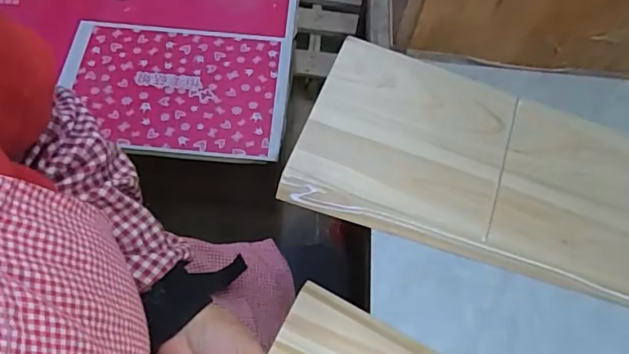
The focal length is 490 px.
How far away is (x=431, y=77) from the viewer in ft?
1.887

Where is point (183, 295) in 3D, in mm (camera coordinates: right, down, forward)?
(-111, 100, 401)

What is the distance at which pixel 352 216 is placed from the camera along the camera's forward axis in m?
0.484

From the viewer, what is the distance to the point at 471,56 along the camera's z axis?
609 mm

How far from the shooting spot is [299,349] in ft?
1.316

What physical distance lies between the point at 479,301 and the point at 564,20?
1.060 feet

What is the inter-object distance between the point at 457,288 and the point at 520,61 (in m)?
0.306

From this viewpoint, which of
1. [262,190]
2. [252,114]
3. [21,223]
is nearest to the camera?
[21,223]

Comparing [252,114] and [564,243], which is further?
[252,114]

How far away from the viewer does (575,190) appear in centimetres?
50.6

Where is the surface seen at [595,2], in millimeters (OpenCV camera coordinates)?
(287, -177, 545)

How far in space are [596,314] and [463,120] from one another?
0.731ft

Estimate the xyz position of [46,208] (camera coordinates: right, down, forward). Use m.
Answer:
(-0.121, 0.015, 0.214)

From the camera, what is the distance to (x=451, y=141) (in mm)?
525

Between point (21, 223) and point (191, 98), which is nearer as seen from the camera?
point (21, 223)

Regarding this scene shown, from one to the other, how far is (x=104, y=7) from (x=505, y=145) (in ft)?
2.757

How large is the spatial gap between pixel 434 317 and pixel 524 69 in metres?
0.332

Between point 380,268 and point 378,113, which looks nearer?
point 380,268

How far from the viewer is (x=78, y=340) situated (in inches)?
7.60

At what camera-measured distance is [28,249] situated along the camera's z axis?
19.4 cm

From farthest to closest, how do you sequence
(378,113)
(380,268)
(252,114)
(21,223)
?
1. (252,114)
2. (378,113)
3. (380,268)
4. (21,223)

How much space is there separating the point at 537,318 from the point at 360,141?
0.233 meters

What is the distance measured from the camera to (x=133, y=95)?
88.9 cm
